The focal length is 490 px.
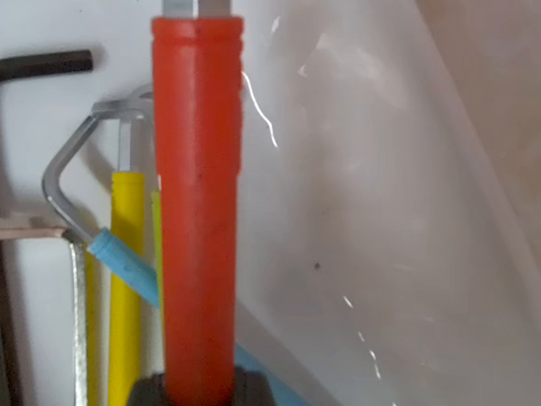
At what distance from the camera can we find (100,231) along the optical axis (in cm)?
14.6

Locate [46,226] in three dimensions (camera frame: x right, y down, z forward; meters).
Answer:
(-0.068, 0.007, 0.140)

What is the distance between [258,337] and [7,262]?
0.268ft

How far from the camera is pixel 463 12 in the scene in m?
0.204

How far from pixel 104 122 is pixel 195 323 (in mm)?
89

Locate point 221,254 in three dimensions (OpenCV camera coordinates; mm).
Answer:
(-8, 7, 76)

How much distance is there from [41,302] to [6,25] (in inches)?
3.08

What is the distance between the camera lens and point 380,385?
0.183 meters

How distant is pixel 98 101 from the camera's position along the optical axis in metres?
0.144

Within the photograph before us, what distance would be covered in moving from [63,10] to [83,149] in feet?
0.134

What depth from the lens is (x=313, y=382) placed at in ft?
0.571

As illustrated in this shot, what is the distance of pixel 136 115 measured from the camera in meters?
0.148

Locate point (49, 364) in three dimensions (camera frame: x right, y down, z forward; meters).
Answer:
(-0.065, 0.044, 0.141)

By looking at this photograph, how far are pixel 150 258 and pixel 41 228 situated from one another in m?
0.034

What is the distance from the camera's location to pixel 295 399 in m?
0.167

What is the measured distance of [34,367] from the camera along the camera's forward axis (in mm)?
139

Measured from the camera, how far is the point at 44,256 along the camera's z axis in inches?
5.53
